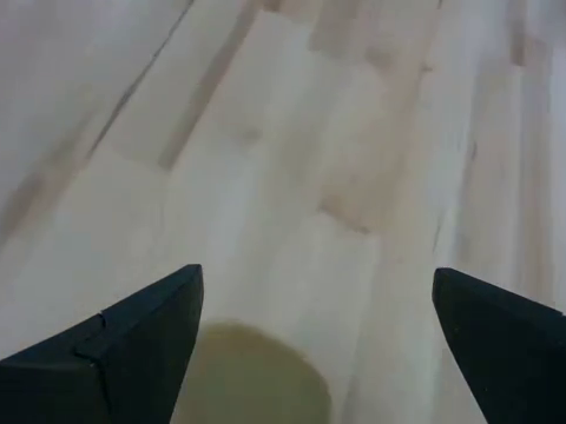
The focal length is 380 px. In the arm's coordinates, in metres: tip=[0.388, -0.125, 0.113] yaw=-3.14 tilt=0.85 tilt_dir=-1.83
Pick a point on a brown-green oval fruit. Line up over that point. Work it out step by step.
Brown-green oval fruit: at (255, 377)
Where the gripper would land: (251, 335)
Gap right in the picture ≈ 0.003 m
Gap up in the picture ≈ -0.020 m
Picture right, in the arm's axes = (cos(yaw), sin(yaw)) = (cos(-3.14), sin(-3.14)) = (-1.000, -0.002)
Picture up, in the arm's axes = (-sin(yaw), cos(yaw)) = (0.002, -1.000)
Move = gap right * picture right + gap up * picture up = 0.003 * (-1.000, -0.002) + (-0.020) * (0.002, -1.000) = (-0.003, 0.020) m
Target = tip + move = (0.388, -0.125) + (-0.003, 0.020) = (0.385, -0.105) m
Length of the move = sqrt((-0.003)^2 + 0.020^2) = 0.02022 m
Lined up already (within 0.02 m)? 0.02022 >= 0.02, so no
